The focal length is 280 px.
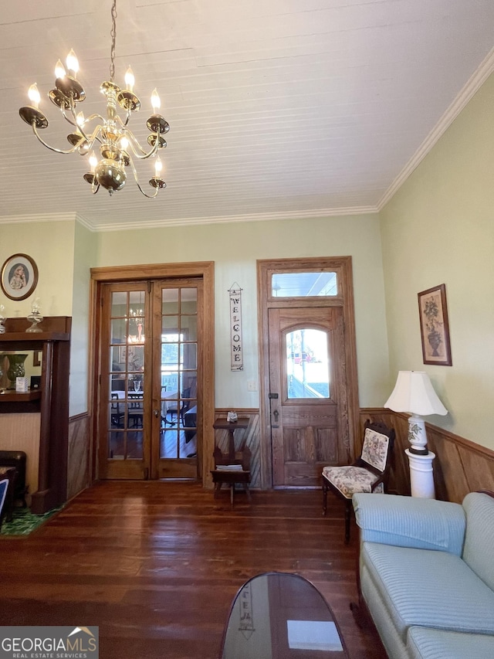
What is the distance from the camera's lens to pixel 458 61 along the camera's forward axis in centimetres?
170

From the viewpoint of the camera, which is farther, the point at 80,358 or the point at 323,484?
the point at 80,358

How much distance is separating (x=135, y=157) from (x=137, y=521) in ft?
10.9

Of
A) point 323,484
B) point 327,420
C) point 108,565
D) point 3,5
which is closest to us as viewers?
point 3,5

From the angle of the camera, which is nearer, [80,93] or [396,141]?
[80,93]

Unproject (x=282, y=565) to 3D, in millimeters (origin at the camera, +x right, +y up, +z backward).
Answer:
(258, -1732, -2078)

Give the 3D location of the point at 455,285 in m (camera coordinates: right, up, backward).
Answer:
(1.56, 0.33, -2.11)

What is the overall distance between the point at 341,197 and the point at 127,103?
2.57m

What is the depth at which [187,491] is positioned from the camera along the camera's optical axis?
10.7 ft

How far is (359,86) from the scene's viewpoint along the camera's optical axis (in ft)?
6.07

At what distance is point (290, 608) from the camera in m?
1.41

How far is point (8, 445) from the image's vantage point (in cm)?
303

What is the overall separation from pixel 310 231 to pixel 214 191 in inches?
49.2

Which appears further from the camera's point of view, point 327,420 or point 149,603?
point 327,420

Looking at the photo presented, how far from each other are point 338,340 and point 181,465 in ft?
8.13

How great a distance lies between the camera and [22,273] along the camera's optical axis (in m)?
3.36

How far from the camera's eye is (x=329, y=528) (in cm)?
254

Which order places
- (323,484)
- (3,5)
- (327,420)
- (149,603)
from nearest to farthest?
(3,5)
(149,603)
(323,484)
(327,420)

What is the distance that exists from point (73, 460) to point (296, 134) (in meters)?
3.96

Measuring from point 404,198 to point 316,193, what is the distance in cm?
87

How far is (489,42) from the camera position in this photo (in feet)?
5.21

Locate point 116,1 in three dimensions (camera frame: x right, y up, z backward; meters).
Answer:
(-0.64, 1.62, -1.39)

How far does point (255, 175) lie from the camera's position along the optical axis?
274 cm
